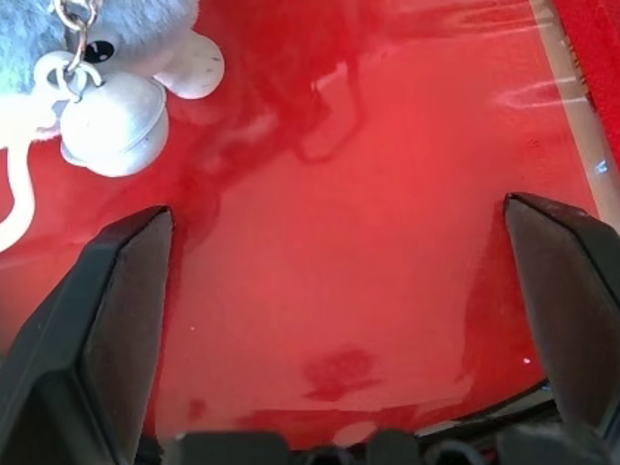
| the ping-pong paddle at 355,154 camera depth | 14.2 cm. |
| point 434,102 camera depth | 14.5 cm. |
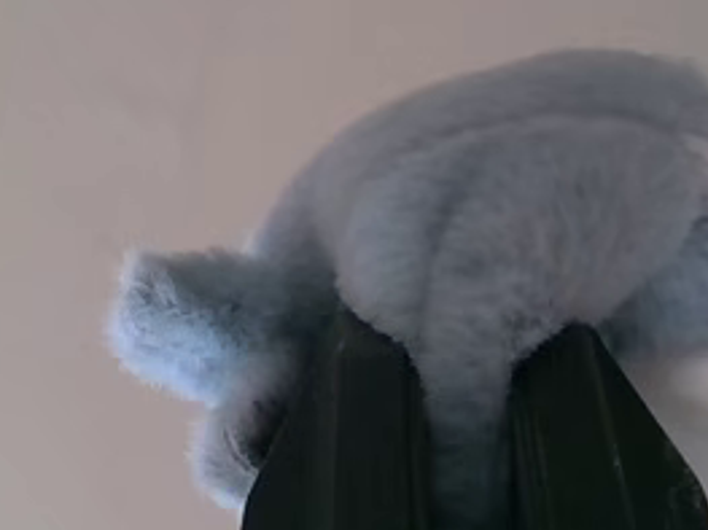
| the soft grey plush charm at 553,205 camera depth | 11.7 cm. |
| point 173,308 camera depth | 12.1 cm. |
